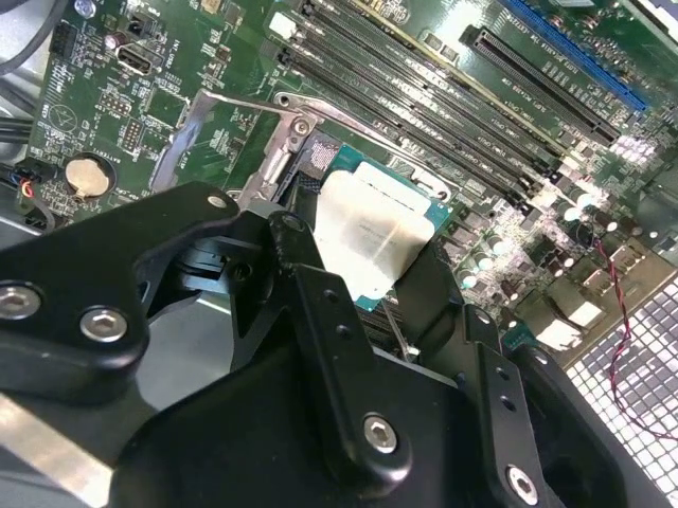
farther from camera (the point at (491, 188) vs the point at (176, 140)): The point at (491, 188)
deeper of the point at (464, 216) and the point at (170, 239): The point at (464, 216)
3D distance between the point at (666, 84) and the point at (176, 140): 0.182 m
